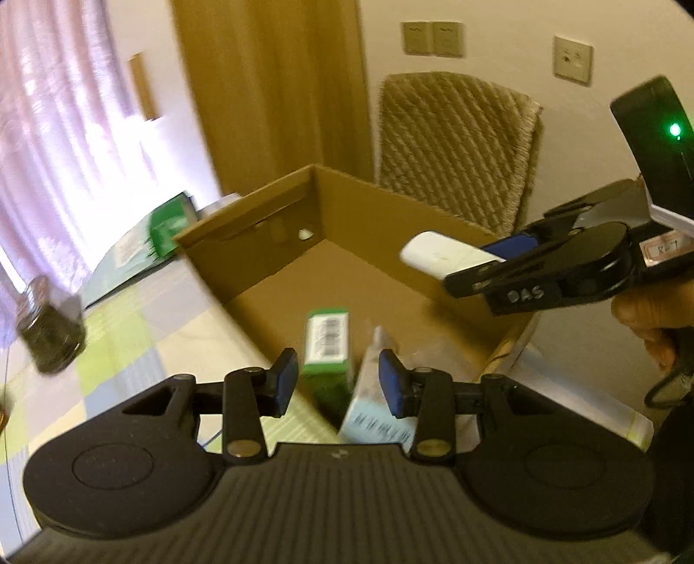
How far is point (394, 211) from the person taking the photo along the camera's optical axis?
347 millimetres

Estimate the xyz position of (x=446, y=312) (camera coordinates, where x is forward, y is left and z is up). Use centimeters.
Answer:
(37.0, -12.6, -4.2)

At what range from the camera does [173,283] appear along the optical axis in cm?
47.1

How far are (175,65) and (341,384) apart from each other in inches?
26.30

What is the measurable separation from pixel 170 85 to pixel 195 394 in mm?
757

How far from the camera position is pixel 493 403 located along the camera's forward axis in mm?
76

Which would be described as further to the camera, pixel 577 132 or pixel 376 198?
pixel 577 132

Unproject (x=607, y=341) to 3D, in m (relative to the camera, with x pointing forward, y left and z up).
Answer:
(0.642, -0.727, -0.174)

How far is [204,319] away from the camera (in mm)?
408

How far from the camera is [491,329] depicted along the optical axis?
323 millimetres

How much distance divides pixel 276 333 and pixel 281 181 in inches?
7.41

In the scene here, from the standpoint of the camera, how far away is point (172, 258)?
524mm

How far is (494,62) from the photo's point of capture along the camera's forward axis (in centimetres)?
52.5

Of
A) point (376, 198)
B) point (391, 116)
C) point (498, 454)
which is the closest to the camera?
point (498, 454)

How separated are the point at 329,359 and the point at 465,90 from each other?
0.65m

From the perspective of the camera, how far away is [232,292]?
0.42 metres

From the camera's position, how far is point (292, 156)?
75.6 centimetres

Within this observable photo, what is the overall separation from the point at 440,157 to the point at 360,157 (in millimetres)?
296

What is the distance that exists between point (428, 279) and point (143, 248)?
45.7 cm

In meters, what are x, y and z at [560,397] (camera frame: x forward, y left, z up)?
(0.259, -0.226, -0.124)

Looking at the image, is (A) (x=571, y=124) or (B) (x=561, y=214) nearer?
(B) (x=561, y=214)

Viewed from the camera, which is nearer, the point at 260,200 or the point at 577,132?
the point at 260,200

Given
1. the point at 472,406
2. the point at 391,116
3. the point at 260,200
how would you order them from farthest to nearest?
the point at 391,116
the point at 260,200
the point at 472,406
